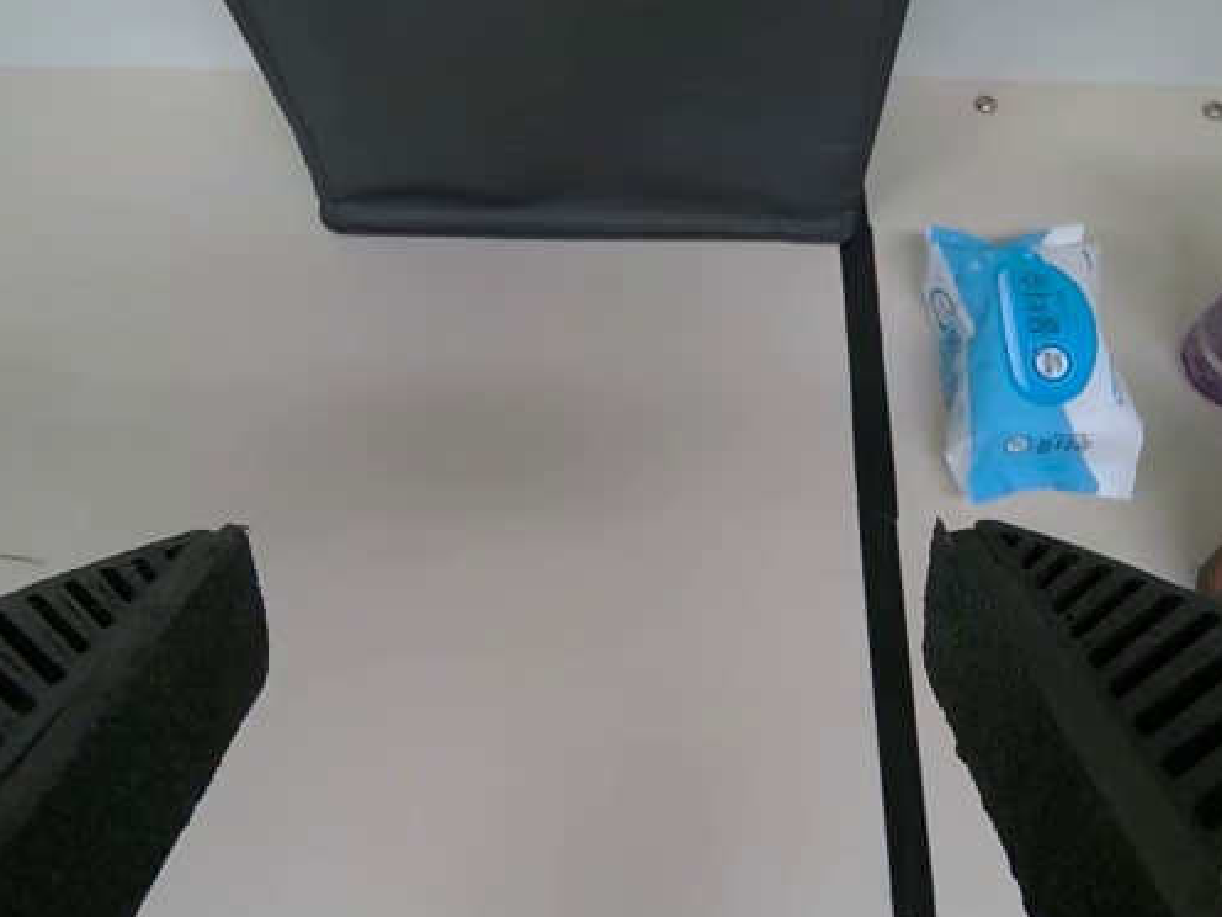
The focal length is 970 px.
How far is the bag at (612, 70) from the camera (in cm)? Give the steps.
Real size ≈ 28.9 cm
Opposite edges: (264, 70), (890, 70)
Size in the image = 890 - 264 = 626 px
Depth = focal length · real size / size in the image = 970 · 28.9 / 626 = 44.8 cm
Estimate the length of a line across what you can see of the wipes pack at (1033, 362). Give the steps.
Real size ≈ 12.7 cm
Opposite edges: (1017, 239), (1050, 488)
Size in the image = √((1050 - 1017)² + (488 - 239)²) = 251 px
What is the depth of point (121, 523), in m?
0.47
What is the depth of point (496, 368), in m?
0.51
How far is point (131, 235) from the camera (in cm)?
53.7
